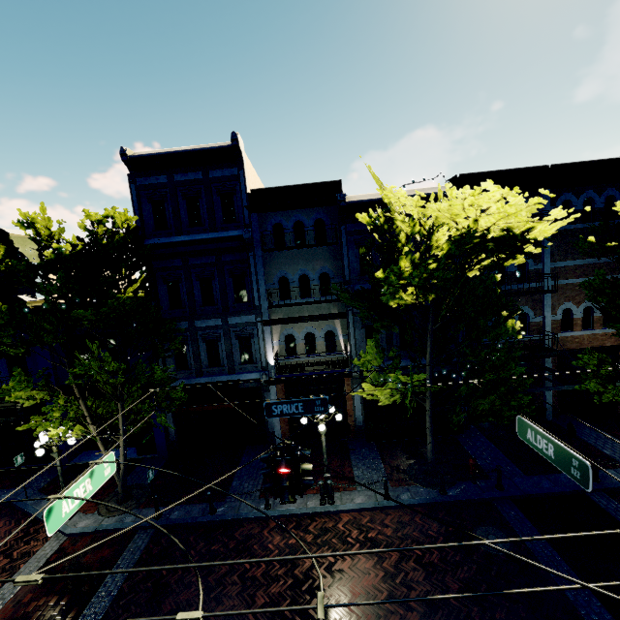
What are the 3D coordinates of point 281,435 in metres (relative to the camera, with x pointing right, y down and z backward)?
(-1.41, 6.17, -15.24)

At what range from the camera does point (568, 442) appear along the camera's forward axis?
43.6ft

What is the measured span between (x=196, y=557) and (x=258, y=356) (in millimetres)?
7799

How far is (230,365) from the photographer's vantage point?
15031 millimetres

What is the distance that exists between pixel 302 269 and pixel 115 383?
8752mm

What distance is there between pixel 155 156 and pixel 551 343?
66.6 ft

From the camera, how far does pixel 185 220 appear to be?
14.4 m

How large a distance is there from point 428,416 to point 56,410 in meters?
12.9

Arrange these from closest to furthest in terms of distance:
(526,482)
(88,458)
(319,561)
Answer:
(319,561) < (526,482) < (88,458)

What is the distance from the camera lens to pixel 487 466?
1223 cm

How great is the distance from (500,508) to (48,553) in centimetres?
1507

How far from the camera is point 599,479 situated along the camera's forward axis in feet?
35.6

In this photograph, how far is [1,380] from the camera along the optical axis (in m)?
15.2

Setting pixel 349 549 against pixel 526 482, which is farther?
pixel 526 482

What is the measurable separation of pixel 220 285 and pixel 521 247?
1199cm

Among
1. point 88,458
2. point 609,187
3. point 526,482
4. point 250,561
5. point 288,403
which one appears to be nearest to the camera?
point 250,561

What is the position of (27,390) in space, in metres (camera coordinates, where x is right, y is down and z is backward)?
(-8.85, 2.54, -9.72)

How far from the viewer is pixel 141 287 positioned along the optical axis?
39.0 feet

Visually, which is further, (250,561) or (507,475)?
(507,475)

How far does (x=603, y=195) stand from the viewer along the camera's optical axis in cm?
1408

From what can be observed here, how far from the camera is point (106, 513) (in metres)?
11.7

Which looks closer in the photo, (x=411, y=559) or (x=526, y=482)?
(x=411, y=559)

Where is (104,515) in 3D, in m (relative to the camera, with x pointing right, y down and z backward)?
(-7.69, 7.69, -11.58)
